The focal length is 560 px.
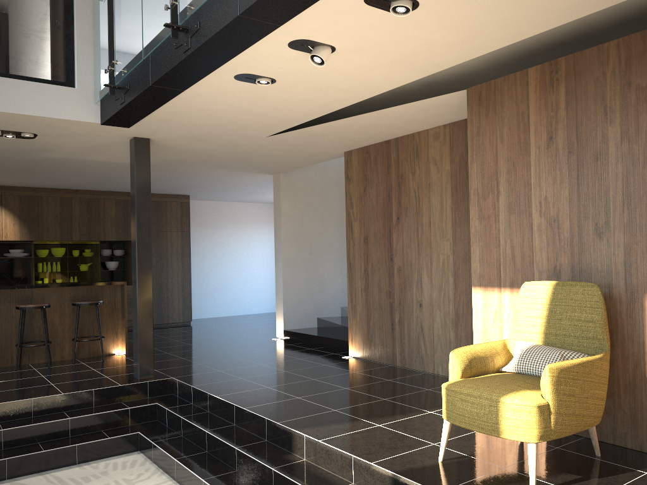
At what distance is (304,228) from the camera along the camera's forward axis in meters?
9.28

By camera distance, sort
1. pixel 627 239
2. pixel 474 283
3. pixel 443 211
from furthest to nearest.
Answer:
1. pixel 443 211
2. pixel 474 283
3. pixel 627 239

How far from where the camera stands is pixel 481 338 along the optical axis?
461 centimetres

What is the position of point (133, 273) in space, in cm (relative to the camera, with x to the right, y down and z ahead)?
(-214, 27, 630)

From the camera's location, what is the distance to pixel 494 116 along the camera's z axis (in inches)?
177

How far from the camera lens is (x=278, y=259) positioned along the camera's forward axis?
9.16m

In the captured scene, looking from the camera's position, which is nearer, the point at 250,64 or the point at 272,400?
the point at 250,64

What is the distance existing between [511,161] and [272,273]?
9977 mm

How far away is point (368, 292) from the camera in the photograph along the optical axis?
7024 mm

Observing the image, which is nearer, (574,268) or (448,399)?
(448,399)

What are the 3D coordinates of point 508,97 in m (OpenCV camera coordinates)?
(1.45, -1.19, 4.38)

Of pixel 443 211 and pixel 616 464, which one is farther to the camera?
pixel 443 211

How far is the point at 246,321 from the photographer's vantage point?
39.3 feet

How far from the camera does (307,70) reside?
13.7ft

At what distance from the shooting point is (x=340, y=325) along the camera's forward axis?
27.0 ft

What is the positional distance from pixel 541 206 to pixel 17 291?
6456mm

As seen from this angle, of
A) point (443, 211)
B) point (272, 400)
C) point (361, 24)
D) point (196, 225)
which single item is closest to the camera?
point (361, 24)

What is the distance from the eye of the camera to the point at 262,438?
15.1ft

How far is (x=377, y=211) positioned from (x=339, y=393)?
2446 millimetres

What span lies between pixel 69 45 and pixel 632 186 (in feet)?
16.9

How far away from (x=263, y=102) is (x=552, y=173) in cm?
251

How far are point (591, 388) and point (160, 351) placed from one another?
6.30m

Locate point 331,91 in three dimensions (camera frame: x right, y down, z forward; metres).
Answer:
(0.07, -1.34, 4.70)
